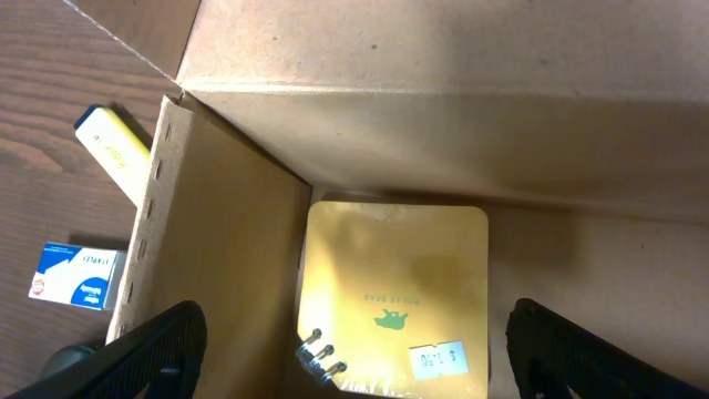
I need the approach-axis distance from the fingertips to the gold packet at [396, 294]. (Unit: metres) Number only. 0.053
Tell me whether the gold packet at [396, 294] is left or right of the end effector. right
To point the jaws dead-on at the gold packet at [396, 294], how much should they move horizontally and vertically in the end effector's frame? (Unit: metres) right by 0.019 / down by 0.032
